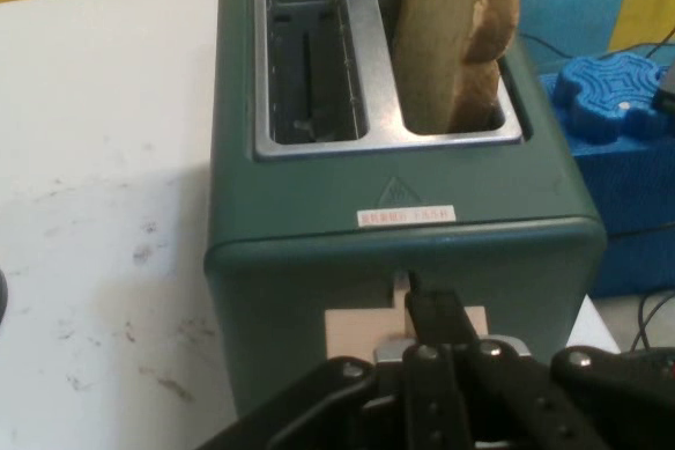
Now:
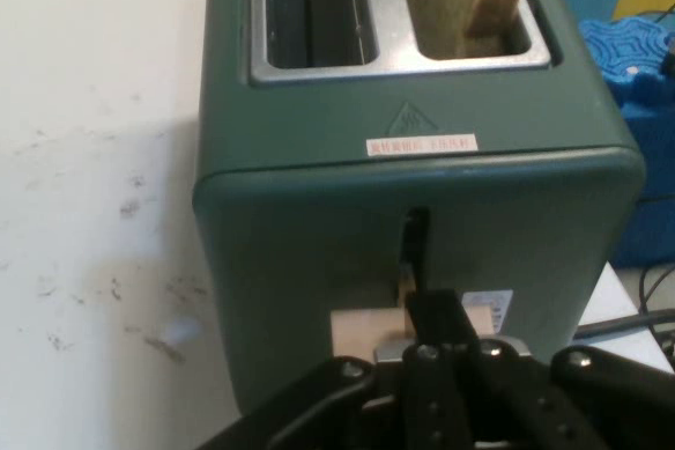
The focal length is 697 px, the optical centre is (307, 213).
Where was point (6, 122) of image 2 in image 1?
[26, 171]
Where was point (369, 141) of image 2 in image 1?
[359, 213]
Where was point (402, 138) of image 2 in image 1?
[389, 209]
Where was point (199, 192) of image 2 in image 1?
[210, 259]
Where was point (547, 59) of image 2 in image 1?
[519, 134]
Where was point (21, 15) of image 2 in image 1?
[38, 67]
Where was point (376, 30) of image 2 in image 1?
[367, 107]
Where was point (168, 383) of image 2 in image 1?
[179, 422]
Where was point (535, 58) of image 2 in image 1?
[508, 133]
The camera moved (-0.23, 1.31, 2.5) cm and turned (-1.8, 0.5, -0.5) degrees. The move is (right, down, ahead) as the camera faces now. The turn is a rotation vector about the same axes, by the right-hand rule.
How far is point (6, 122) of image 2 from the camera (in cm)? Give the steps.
Same point in image 1: (26, 171)
Lens distortion: small
Corrected for the turn = (26, 171) rotated by (1.8, -0.5, 0.5) degrees = (19, 146)
Shift in y = 146 - 122 = 24 px
Pixels from centre = 146 - 213 = -67 px
Depth = (focal length * move down - pixels from centre * move ahead) / shift = (697 * 1.31 - (-67) * 2.5) / 24 = (913.07 - (-167.5)) / 24 = 1080.57 / 24 = 45.0 cm
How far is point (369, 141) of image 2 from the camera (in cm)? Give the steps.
Same point in image 1: (359, 213)
Lens distortion: small
Corrected for the turn = (359, 213) rotated by (1.8, -0.5, 0.5) degrees = (353, 192)
Shift in y = 192 - 141 = 51 px
Pixels from centre = 192 - 213 = -21 px
Depth = (focal length * move down - pixels from centre * move ahead) / shift = (697 * 1.31 - (-21) * 2.5) / 51 = (913.07 - (-52.5)) / 51 = 965.57 / 51 = 18.9 cm
